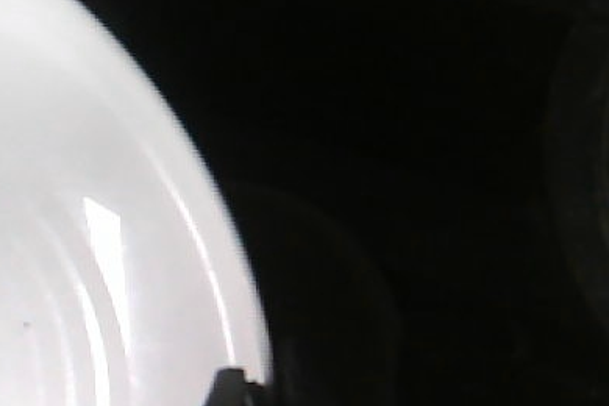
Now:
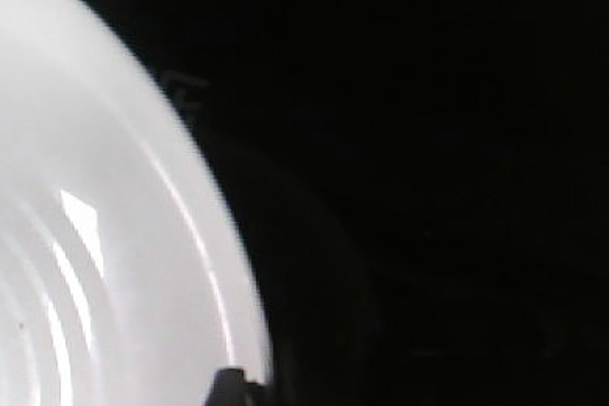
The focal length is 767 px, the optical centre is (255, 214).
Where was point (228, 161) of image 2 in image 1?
hidden
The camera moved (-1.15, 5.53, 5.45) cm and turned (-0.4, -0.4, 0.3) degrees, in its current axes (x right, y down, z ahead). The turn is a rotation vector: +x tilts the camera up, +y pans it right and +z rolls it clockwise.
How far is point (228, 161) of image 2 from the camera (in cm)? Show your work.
Match in image 1: hidden, so can't triangulate
Estimated depth: about 19.6 cm
